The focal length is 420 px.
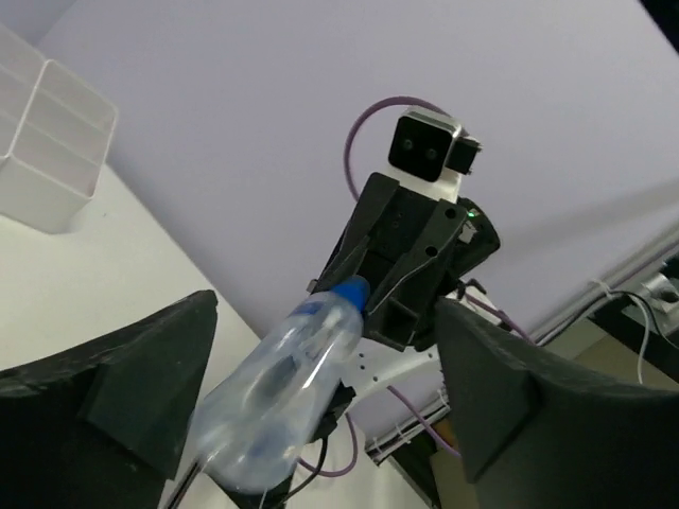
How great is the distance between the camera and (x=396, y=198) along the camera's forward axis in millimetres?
284

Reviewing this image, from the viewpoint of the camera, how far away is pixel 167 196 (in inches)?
31.04

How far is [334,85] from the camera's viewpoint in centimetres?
73.1

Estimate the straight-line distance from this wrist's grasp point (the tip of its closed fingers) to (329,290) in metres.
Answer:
0.054

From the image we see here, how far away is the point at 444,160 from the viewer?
291 mm

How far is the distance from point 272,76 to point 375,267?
585 millimetres

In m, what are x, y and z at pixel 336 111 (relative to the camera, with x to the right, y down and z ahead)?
(-0.005, -0.261, 0.740)

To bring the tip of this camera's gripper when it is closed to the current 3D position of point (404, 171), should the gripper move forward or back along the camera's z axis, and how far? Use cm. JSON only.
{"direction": "forward", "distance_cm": 15.9}

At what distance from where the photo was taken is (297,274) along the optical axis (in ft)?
2.618

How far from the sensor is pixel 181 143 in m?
0.770

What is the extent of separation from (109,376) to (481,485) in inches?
3.47

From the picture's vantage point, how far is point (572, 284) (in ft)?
2.437

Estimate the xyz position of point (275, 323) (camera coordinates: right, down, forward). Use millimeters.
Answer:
(-126, 128, 818)

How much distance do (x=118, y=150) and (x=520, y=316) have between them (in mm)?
809

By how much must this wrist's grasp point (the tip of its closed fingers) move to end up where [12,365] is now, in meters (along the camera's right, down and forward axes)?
(-0.276, 0.076, 0.206)

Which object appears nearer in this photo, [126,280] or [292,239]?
[126,280]

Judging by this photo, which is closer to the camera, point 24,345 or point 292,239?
point 24,345

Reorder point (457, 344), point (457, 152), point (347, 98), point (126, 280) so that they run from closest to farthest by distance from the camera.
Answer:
point (457, 344) → point (457, 152) → point (126, 280) → point (347, 98)

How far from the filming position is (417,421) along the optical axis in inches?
32.59

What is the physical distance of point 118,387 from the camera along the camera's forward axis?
8.6cm

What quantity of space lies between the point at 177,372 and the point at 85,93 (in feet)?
1.861

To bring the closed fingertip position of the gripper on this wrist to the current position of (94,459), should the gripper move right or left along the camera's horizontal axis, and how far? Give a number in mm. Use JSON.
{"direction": "left", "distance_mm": 40}

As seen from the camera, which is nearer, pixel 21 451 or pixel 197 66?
pixel 21 451

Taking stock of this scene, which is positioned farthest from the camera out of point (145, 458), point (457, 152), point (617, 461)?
point (457, 152)

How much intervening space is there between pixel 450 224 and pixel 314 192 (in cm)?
52.8

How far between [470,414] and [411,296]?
0.148 metres

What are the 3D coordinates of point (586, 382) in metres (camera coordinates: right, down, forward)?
(0.043, 0.022, 0.072)
